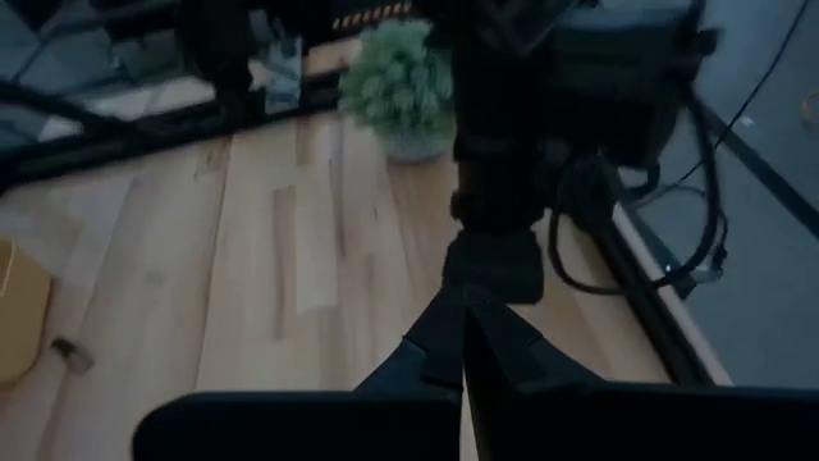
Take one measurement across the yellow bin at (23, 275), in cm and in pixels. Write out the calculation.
True span ~ 12.7 cm
Edge pixels: (24, 252), (24, 372)
Apparent span = 372 - 252 = 120 px
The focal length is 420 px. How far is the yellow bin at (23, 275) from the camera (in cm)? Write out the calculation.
Distance = focal length * true span / apparent span = 420 * 12.7 / 120 = 44.5 cm
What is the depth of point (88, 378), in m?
0.388
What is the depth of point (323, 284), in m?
0.412
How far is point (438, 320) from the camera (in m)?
0.082
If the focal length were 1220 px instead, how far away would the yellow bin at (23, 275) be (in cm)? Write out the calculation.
Distance = focal length * true span / apparent span = 1220 * 12.7 / 120 = 129.1 cm
